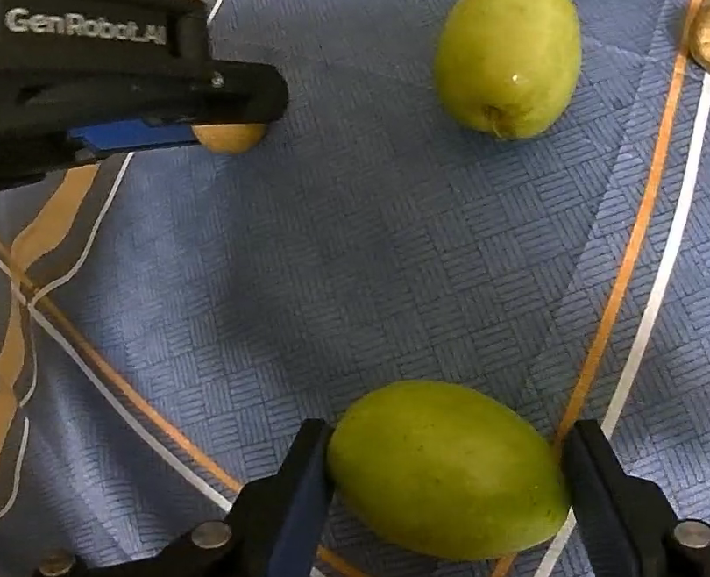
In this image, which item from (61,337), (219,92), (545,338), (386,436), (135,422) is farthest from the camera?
(61,337)

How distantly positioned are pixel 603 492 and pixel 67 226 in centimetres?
22.5

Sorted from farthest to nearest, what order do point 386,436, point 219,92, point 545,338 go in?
point 219,92 > point 545,338 > point 386,436

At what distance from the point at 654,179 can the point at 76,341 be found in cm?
20.6

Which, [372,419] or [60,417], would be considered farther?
[60,417]

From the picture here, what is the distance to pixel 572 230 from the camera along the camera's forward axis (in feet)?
0.423

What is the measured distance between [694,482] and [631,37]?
0.128m

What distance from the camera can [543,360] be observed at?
0.124 meters

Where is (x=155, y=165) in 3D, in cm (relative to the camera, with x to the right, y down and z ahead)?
(-8.0, -4.8, 19.8)

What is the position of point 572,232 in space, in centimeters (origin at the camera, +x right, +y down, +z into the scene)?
(5.5, -1.4, 12.9)

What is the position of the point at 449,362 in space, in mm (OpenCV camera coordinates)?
(24, 19, 134)

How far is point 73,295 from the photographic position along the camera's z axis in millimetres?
200

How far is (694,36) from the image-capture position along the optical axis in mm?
116

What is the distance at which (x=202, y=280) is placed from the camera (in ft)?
0.566

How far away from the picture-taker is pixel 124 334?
0.597ft

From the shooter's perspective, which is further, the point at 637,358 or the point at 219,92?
the point at 219,92

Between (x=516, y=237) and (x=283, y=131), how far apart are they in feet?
0.286

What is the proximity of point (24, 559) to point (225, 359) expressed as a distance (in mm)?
145

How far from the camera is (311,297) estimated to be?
154mm

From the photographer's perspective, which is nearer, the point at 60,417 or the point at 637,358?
the point at 637,358

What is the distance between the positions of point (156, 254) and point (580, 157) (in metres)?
0.144

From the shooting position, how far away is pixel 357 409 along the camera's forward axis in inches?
4.40

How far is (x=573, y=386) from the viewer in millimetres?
119
